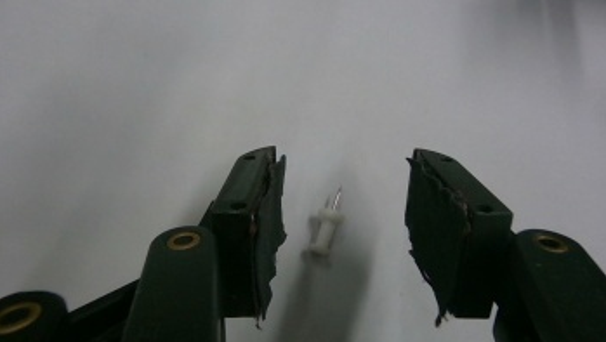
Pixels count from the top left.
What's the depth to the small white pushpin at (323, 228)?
The small white pushpin at (323, 228) sits about 12.1 centimeters away.

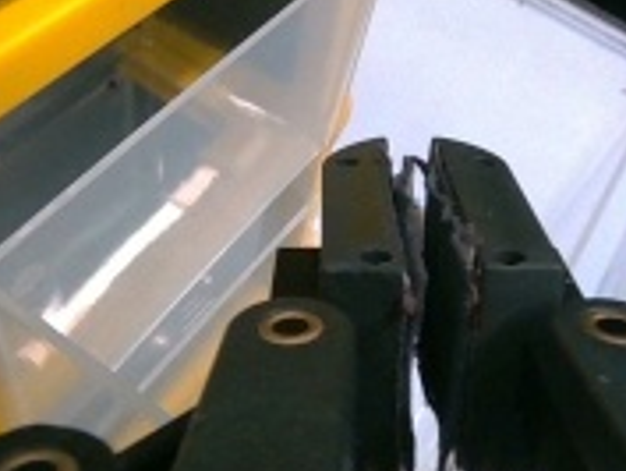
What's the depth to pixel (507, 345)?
Pixel (507, 345) sits about 8.0 centimeters away.

